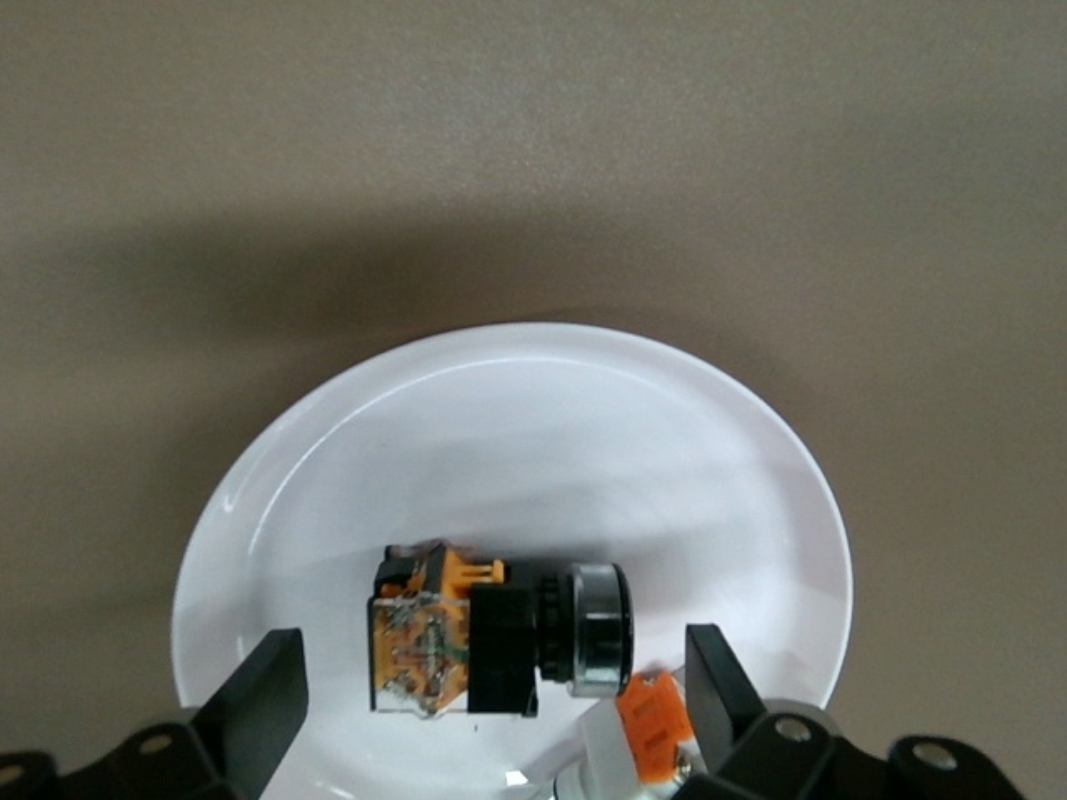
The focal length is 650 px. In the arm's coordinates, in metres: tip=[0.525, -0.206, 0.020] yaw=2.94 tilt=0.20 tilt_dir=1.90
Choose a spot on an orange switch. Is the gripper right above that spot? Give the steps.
Orange switch: pixel (500, 644)
Where the gripper would land: (494, 632)
Offset right in the picture: about 0.002 m
Offset up in the picture: about -0.003 m
Picture right, in the arm's axes = (cos(yaw), sin(yaw)) = (cos(2.94), sin(2.94)) = (-0.980, 0.200)
Picture up, in the arm's axes = (-sin(yaw), cos(yaw)) = (-0.200, -0.980)
Move = offset right * picture right + offset up * picture up = 0.002 * (-0.980, 0.200) + (-0.003) * (-0.200, -0.980) = (-0.001, 0.003) m
New position = tip + move = (0.525, -0.206) + (-0.001, 0.003) = (0.524, -0.203) m
Distance to move = sqrt((-0.001)^2 + 0.003^2) = 0.003 m
Lined up (within 0.02 m)? 0.003 < 0.02, so yes
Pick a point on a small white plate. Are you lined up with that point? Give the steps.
Small white plate: pixel (500, 419)
Where the gripper would land: (494, 632)
Offset right in the picture: about 0.005 m
Offset up in the picture: about 0.051 m
Picture right, in the arm's axes = (cos(yaw), sin(yaw)) = (cos(2.94), sin(2.94)) = (-0.980, 0.200)
Picture up, in the arm's axes = (-sin(yaw), cos(yaw)) = (-0.200, -0.980)
Move = offset right * picture right + offset up * picture up = 0.005 * (-0.980, 0.200) + 0.051 * (-0.200, -0.980) = (-0.015, -0.049) m
New position = tip + move = (0.525, -0.206) + (-0.015, -0.049) = (0.510, -0.255) m
Distance to move = sqrt((-0.015)^2 + (-0.049)^2) = 0.051 m
Lined up (within 0.02 m)? 0.051 >= 0.02, so no
